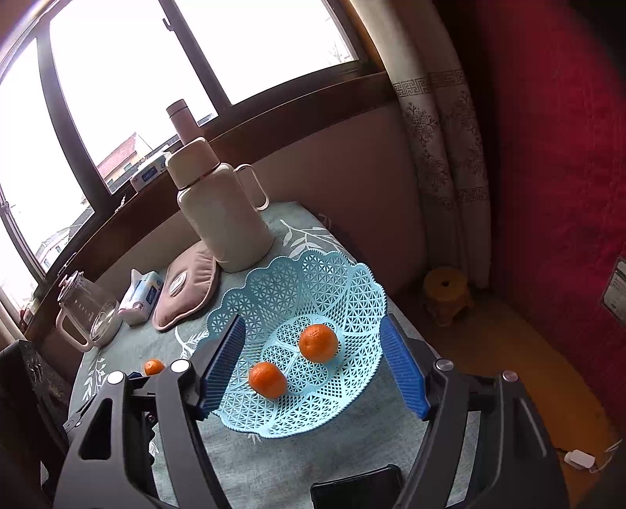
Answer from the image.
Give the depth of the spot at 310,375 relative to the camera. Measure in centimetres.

22.9 centimetres

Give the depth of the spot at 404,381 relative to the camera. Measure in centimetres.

7.8 centimetres

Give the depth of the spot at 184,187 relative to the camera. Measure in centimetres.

35.7 centimetres

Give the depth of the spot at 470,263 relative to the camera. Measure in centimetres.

82.9 centimetres

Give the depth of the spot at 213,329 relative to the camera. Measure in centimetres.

27.4 centimetres

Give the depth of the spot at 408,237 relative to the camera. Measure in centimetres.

92.1 centimetres

